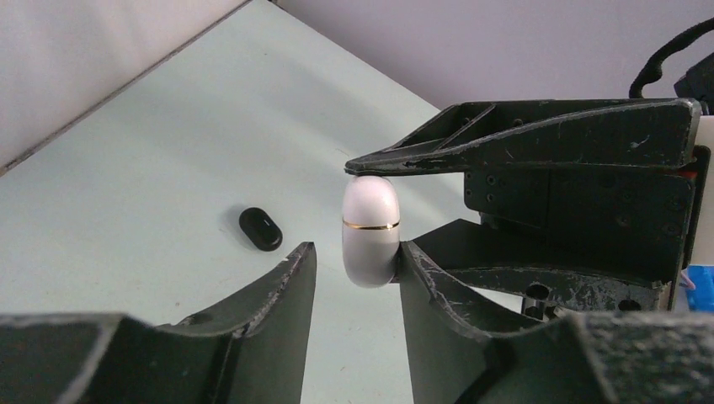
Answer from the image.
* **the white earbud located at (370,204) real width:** 0.02 m.
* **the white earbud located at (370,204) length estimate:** 0.04 m.
